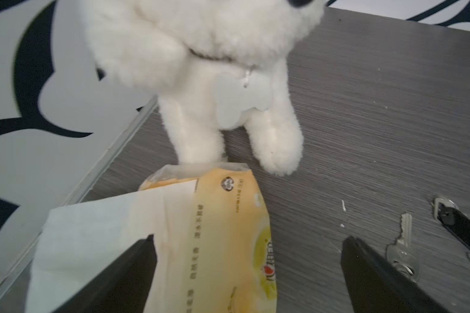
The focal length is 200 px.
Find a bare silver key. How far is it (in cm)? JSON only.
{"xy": [400, 254], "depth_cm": 17.0}
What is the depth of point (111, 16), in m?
0.104
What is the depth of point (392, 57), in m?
0.330
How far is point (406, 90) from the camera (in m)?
0.282
